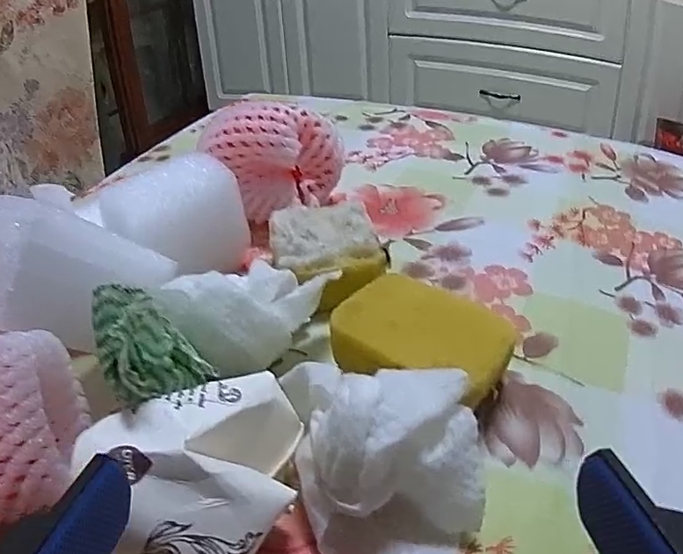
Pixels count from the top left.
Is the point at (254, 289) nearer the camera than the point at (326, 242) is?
Yes
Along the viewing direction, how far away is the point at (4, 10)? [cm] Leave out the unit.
50
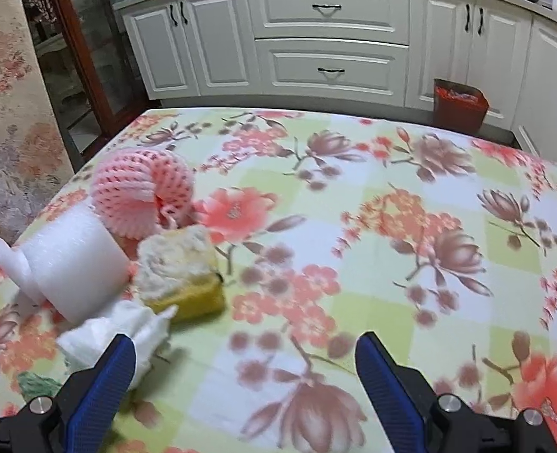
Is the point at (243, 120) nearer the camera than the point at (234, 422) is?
No
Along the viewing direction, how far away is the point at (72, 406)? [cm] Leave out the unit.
6
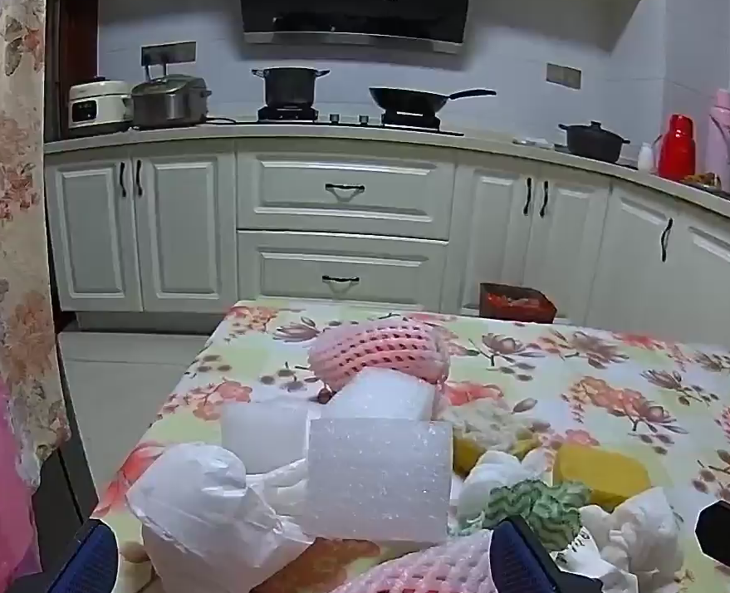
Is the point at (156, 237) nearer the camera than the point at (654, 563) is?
No
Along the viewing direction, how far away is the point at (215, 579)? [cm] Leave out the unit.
20
